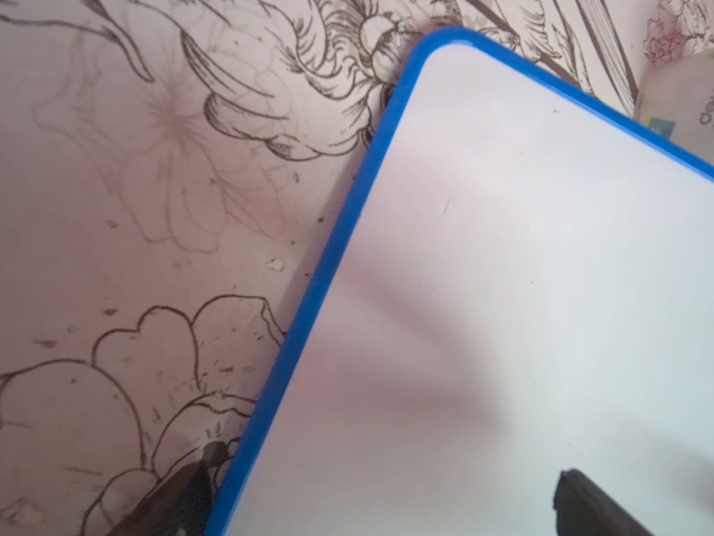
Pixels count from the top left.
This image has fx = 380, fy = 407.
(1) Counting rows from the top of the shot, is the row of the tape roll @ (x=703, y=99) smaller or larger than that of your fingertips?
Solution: smaller
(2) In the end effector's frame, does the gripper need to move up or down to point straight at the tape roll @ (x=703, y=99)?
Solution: up
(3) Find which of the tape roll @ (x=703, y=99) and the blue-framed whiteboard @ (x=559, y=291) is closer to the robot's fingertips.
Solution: the blue-framed whiteboard
